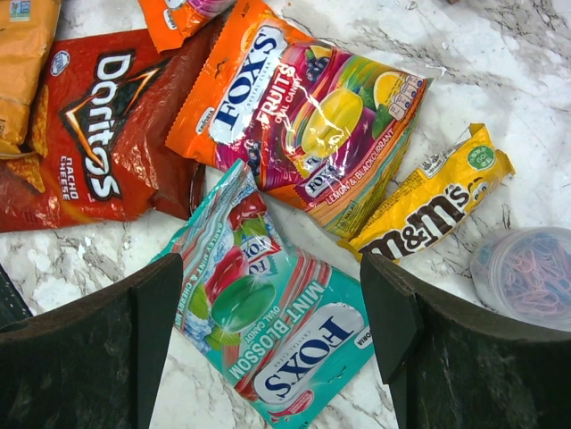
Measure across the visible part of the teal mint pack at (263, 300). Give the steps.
Physical span: about 16.7 cm
Endpoints: (188, 222), (344, 385)
Apparent span = sqrt((344 - 188)^2 + (385 - 222)^2) = 226 px
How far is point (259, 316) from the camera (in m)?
0.236
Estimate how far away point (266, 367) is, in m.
0.245
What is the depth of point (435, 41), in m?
0.268
